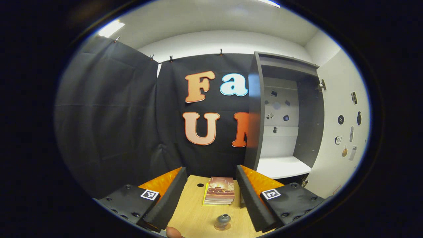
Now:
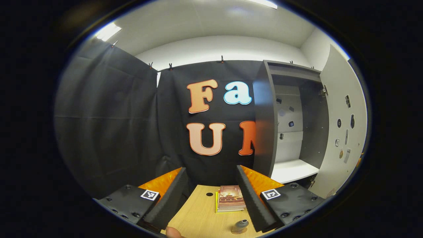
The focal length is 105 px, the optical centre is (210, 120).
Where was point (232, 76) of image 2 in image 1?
[230, 69]
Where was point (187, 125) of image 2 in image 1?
[183, 114]
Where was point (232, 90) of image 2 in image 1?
[228, 82]
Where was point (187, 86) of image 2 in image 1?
[186, 77]
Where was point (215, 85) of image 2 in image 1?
[212, 76]
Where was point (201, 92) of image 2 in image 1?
[199, 83]
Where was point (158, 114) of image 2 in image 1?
[156, 103]
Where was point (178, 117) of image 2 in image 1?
[176, 106]
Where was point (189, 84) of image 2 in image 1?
[187, 75]
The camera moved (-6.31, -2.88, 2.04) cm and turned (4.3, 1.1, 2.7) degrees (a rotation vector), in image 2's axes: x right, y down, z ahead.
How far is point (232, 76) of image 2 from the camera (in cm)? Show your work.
Match in image 1: (230, 69)
Lens distortion: too large to triangulate
Depth by eye ≈ 93.3 cm
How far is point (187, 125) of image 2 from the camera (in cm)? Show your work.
Match in image 1: (183, 114)
Lens distortion: small
With the camera's turn undone = (183, 114) rotated by (-4.3, -1.1, -2.7) degrees = (181, 123)
Disparity in x = 181 − 187 = -6 px, too small to triangulate
Depth by eye ≈ 95.7 cm
